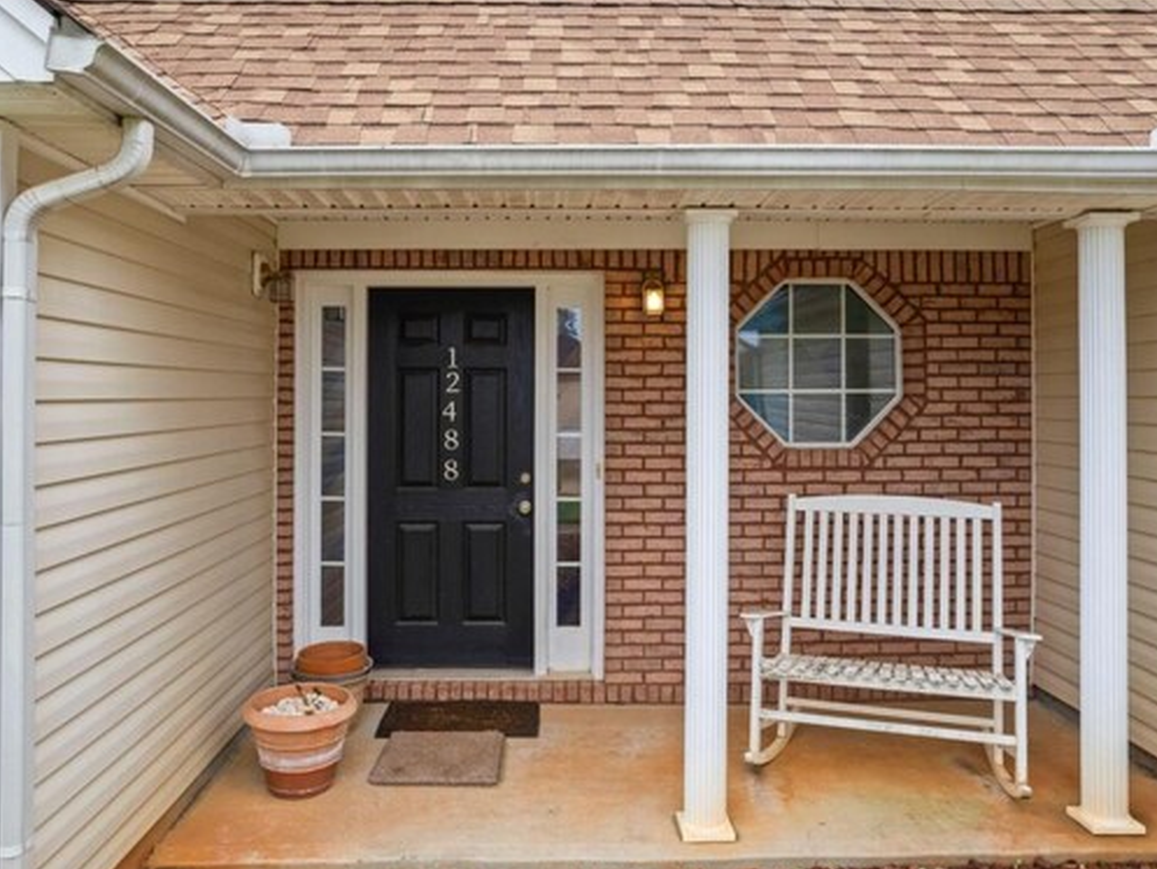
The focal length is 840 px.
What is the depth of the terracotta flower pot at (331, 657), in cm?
414.5
